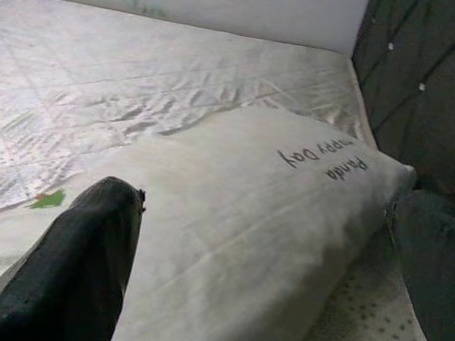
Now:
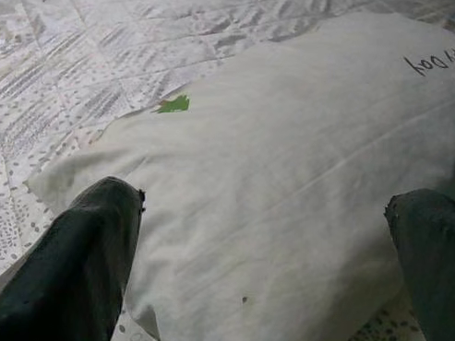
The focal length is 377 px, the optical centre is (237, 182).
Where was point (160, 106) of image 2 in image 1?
[36, 200]
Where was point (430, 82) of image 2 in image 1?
[301, 173]
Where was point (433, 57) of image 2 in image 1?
[305, 150]
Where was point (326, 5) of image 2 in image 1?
[235, 96]
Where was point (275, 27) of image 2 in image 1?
[185, 114]
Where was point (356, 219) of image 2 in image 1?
[218, 316]
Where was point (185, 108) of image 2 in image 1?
[59, 203]
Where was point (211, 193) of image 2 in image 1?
hidden
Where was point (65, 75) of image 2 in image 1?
out of view
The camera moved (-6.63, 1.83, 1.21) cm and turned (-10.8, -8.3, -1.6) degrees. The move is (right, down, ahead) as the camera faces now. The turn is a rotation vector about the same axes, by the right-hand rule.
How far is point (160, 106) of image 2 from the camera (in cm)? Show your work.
Match in image 1: (36, 200)
Lens distortion: small
Without the rotation = (36, 200) rotated by (10.8, 8.3, 1.6) degrees = (101, 125)
Shift in x = 101 - 160 = -59 px
Pixels from centre = 101 - 237 = -136 px
Depth = (focal length * move right - pixels from centre * move ahead) / shift = (377 * (-6.63) - (-136) * 1.21) / (-59) = (-2499.51 - (-164.56)) / (-59) = -2334.95 / (-59) = 39.6 cm
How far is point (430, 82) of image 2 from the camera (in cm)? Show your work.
Match in image 1: (301, 173)
Lens distortion: small
Without the rotation = (301, 173) rotated by (10.8, 8.3, 1.6) degrees = (363, 102)
Shift in x = 363 - 430 = -67 px
Pixels from centre = 363 - 237 = 126 px
Depth = (focal length * move right - pixels from centre * move ahead) / shift = (377 * (-6.63) - 126 * 1.21) / (-67) = (-2499.51 - 152.46) / (-67) = -2651.97 / (-67) = 39.6 cm
